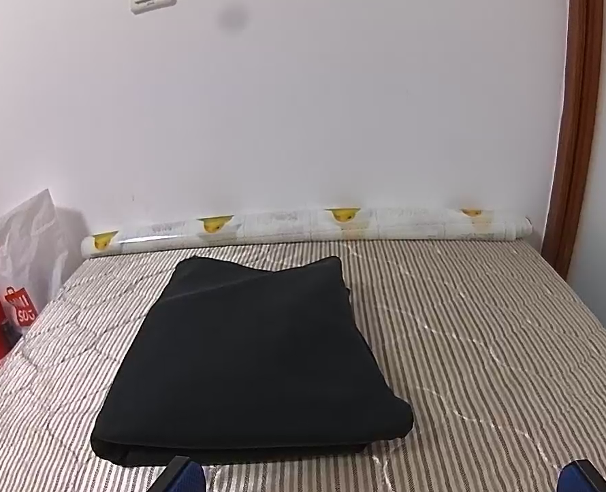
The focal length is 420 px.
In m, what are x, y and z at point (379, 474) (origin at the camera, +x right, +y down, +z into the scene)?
(0.062, 0.194, 0.316)

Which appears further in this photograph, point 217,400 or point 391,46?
point 391,46

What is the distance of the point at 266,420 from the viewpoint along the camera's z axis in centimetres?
34.0

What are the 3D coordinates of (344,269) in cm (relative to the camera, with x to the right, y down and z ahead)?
(6.5, 3.7, 66.7)

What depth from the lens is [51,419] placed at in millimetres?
419

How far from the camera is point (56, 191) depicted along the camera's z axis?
0.802 m

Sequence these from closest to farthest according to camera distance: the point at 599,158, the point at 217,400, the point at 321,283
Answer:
1. the point at 217,400
2. the point at 321,283
3. the point at 599,158

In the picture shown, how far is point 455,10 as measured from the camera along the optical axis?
626mm

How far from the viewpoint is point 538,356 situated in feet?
1.460

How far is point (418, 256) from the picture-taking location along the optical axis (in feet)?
2.285

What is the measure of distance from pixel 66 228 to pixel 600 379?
38.22 inches

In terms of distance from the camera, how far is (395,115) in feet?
2.371

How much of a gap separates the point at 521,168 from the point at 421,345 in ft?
1.551

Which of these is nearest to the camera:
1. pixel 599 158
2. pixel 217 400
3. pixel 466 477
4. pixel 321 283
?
pixel 466 477

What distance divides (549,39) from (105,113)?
834mm

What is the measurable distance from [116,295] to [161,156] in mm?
278

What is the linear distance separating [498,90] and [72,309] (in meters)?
0.832

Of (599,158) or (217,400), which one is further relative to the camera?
(599,158)

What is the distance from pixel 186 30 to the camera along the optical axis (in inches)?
26.43

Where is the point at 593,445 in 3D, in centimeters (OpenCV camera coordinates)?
(28.4, 18.5, 30.5)

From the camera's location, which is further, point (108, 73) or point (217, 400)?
point (108, 73)

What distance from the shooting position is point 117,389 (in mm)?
379

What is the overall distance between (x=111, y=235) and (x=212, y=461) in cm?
59.4
